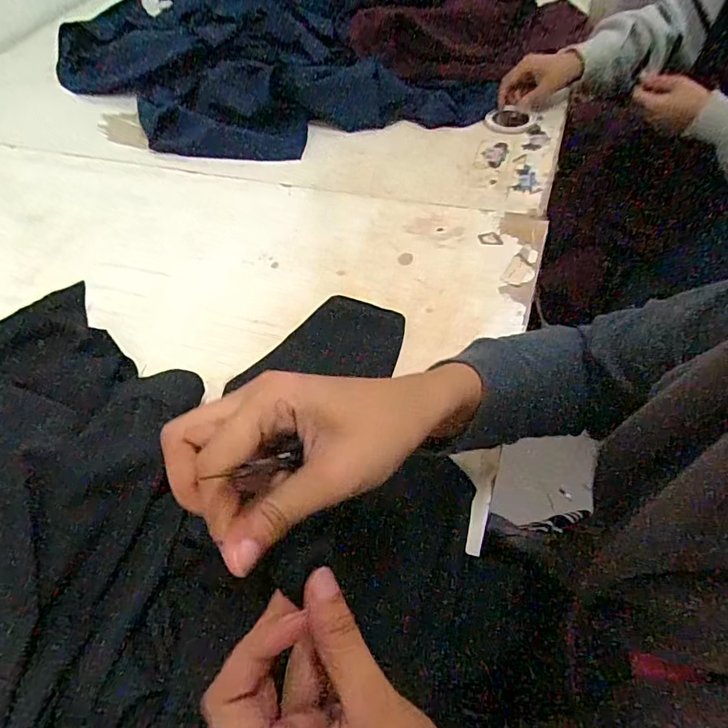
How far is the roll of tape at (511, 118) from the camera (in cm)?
78.1
